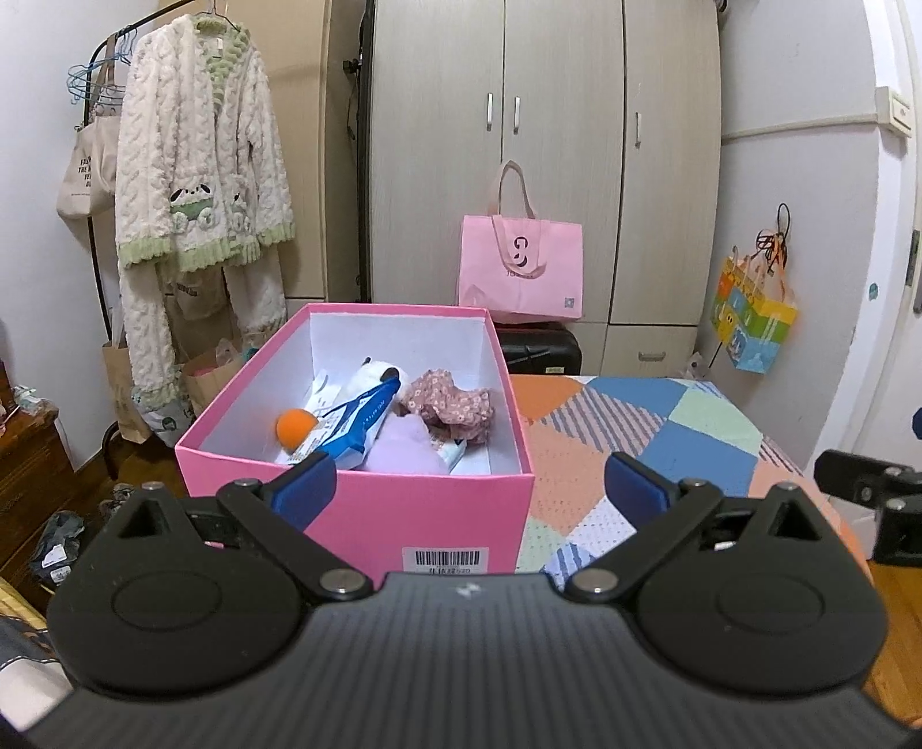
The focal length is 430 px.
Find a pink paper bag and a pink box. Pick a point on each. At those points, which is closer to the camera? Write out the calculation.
Pink paper bag: at (520, 266), depth ≈ 107.5 cm
Pink box: at (379, 518), depth ≈ 21.6 cm
Compare the depths: 21.6 < 107.5
Closer: pink box
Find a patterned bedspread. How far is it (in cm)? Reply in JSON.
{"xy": [680, 427], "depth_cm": 46.1}
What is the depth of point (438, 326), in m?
0.475
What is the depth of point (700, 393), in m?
0.546
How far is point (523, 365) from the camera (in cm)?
105.2
